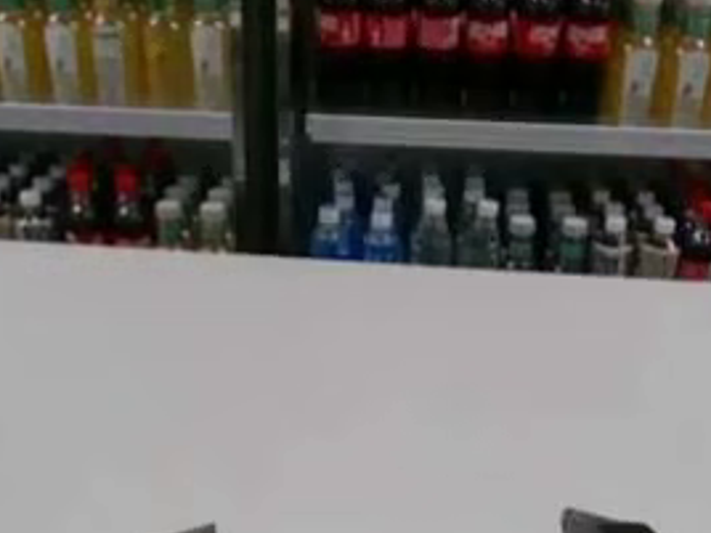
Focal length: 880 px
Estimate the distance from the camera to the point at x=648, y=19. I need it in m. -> 1.27
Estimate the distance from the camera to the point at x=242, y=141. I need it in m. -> 1.25
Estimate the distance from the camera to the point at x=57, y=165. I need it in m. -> 1.55
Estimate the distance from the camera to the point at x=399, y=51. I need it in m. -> 1.30
